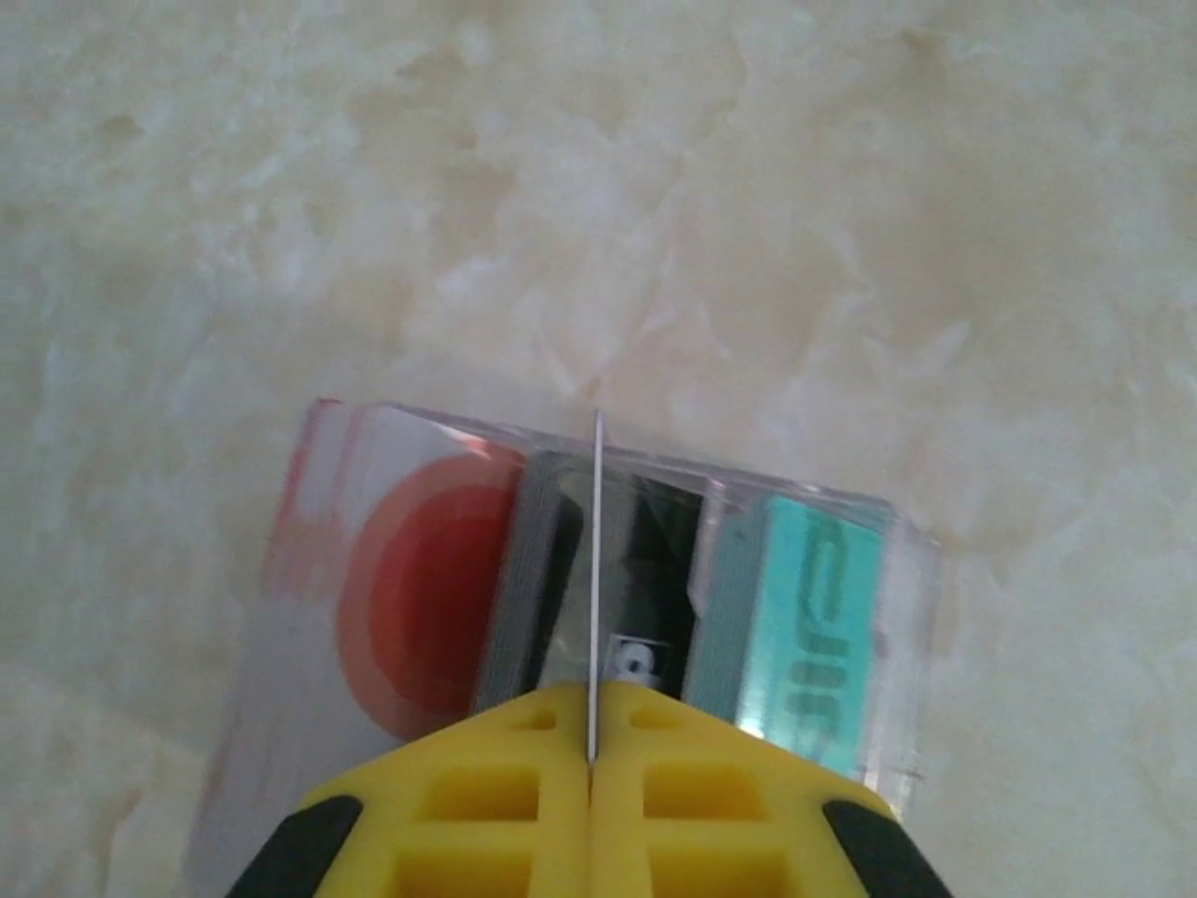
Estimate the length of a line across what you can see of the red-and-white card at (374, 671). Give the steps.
Real span ≈ 3.9 cm
Opposite edges: (247, 638), (472, 697)
Apparent span = √((472 - 247)² + (697 - 638)²) = 233 px
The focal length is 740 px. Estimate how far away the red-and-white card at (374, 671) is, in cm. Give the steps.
Distance from the camera = focal length · real span / apparent span = 740 · 3.9 / 233 = 12.4 cm
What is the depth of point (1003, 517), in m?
0.17
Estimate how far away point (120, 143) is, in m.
0.25
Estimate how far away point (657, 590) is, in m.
0.14
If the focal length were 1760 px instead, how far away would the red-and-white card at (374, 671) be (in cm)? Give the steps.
Distance from the camera = focal length · real span / apparent span = 1760 · 3.9 / 233 = 29.5 cm
